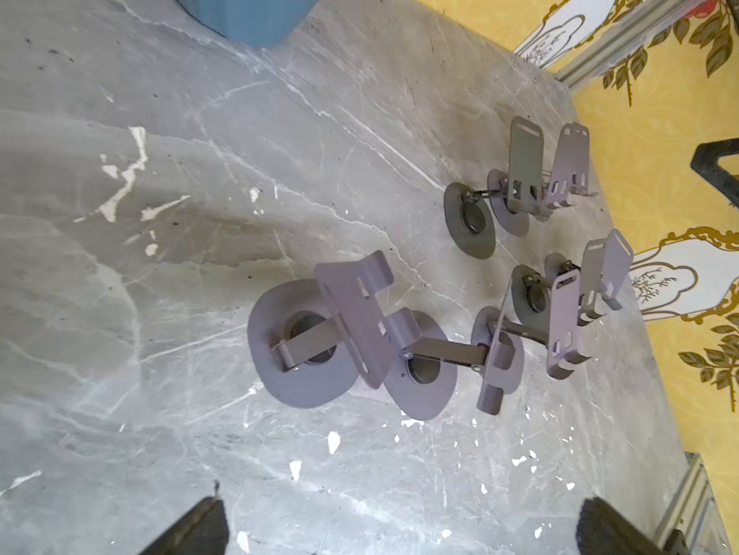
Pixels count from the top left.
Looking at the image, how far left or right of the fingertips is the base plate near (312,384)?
That's 5.6 cm to the left.
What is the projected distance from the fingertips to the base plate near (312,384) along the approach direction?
Looks like 13.7 cm.
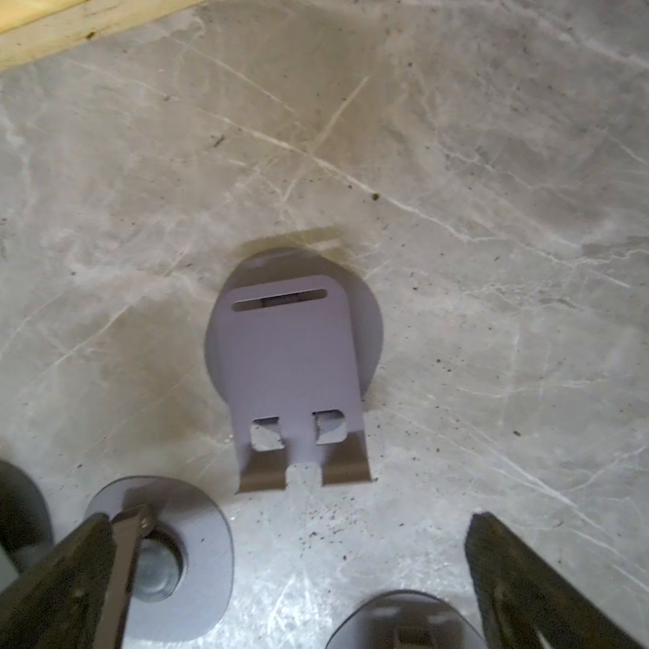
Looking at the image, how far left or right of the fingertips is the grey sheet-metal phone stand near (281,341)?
That's 0.2 cm to the left.
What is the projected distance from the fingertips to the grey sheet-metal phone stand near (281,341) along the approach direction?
Looks like 8.1 cm.
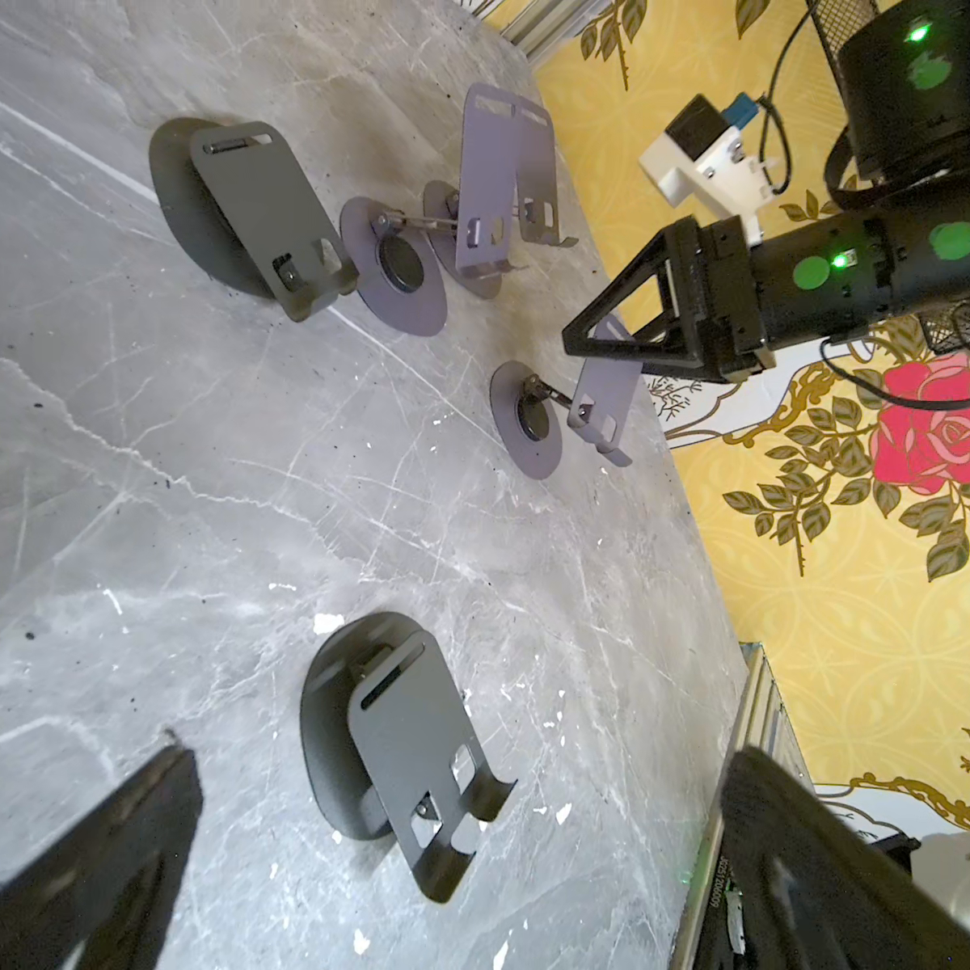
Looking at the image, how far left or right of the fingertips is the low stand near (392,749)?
That's 2.4 cm to the left.
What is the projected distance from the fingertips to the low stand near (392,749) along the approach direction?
Looks like 8.4 cm.
